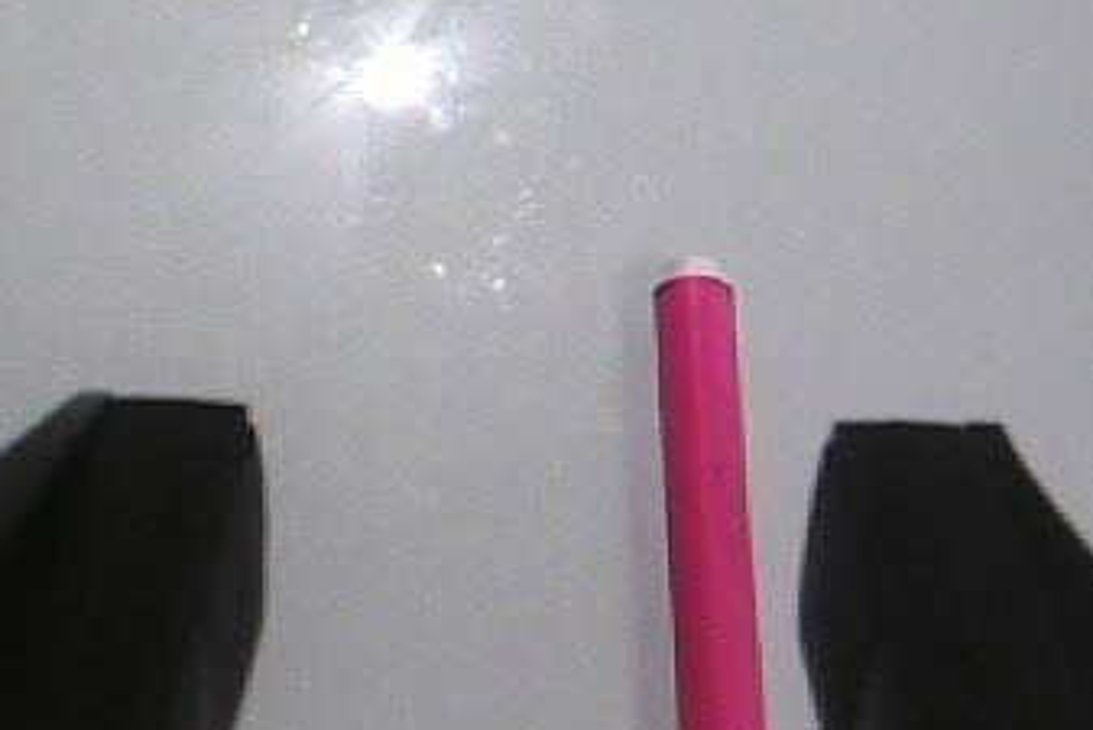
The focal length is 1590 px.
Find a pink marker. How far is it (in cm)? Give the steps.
Position in the image: (721, 715)
Edges: (677, 636), (758, 630)
Span in pixels = sqrt((758 - 677)^2 + (636 - 630)^2) = 81 px
True span ≈ 1.4 cm
Depth = focal length * true span / span in pixels = 1590 * 1.4 / 81 = 27.5 cm
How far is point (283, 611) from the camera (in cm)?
29.6
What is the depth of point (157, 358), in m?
0.32
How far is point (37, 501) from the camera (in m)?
0.10
